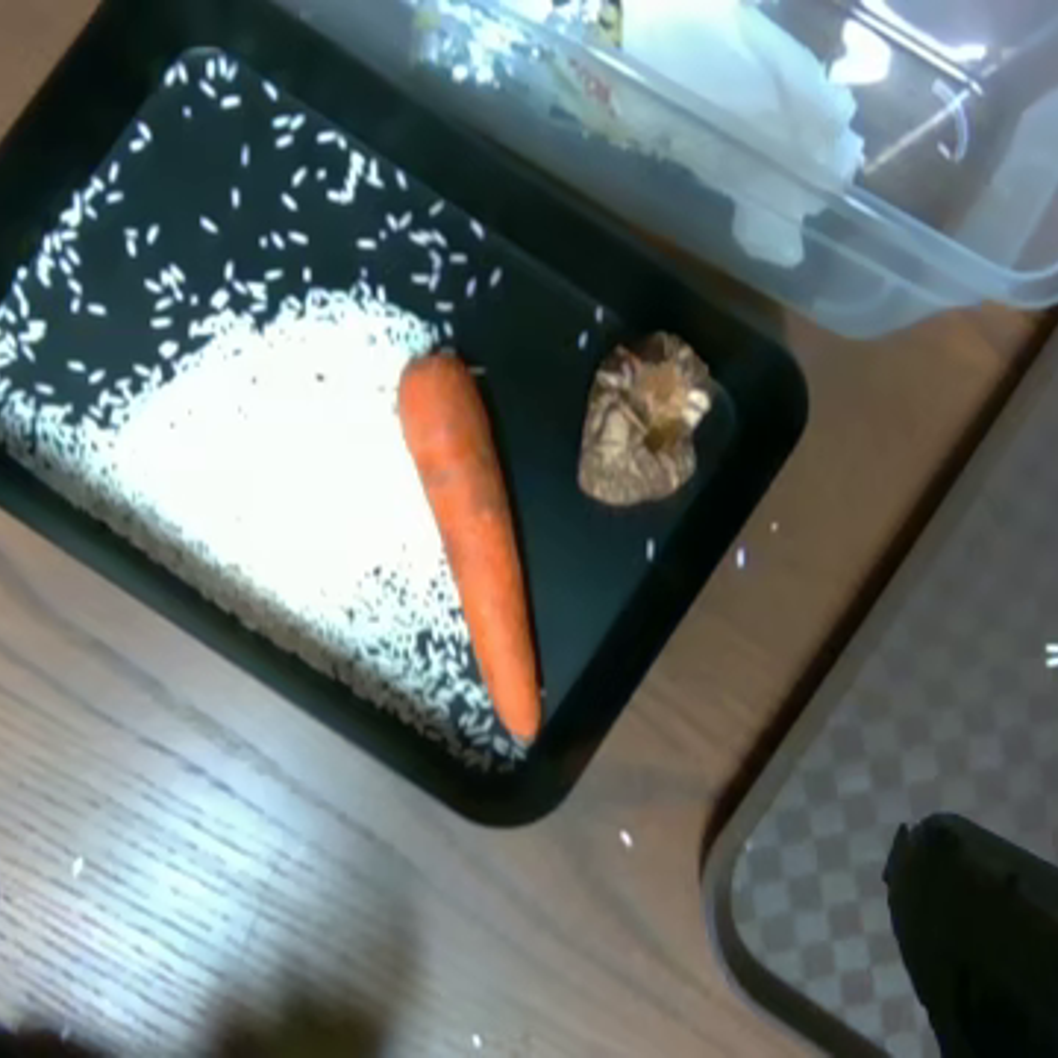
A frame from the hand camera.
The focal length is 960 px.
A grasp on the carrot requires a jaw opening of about one inch.
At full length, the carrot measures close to five inches.
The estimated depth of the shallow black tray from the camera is fourteen inches.
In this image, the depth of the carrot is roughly thirteen inches.
